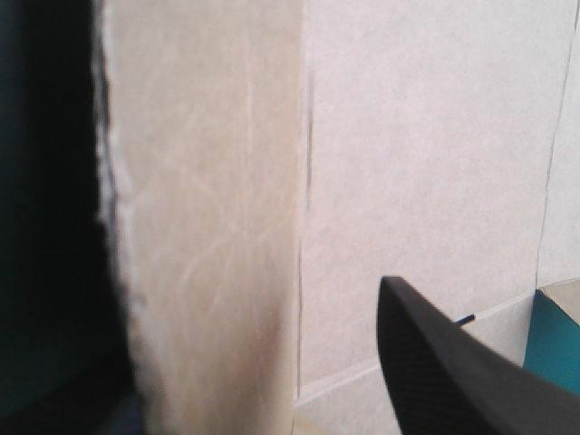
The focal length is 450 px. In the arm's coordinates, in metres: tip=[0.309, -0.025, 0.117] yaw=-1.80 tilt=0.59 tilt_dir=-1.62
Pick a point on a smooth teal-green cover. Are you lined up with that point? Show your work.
Smooth teal-green cover: at (553, 349)
Where the gripper would land: (229, 266)
Error right in the picture ~ 0.201 m
Error up in the picture ~ -0.102 m
Picture right, in the arm's axes = (cos(yaw), sin(yaw)) = (cos(-1.80), sin(-1.80)) = (-0.227, -0.974)
Picture up, in the arm's axes = (-sin(yaw), cos(yaw)) = (0.974, -0.227)
Move = error right * picture right + error up * picture up = 0.201 * (-0.227, -0.974) + (-0.102) * (0.974, -0.227) = (-0.145, -0.173) m
Target = tip + move = (0.309, -0.025) + (-0.145, -0.173) = (0.164, -0.198) m
Length of the move = sqrt((-0.145)**2 + (-0.173)**2) = 0.226 m
Lined up (within 0.02 m)? 0.226 >= 0.02, so no
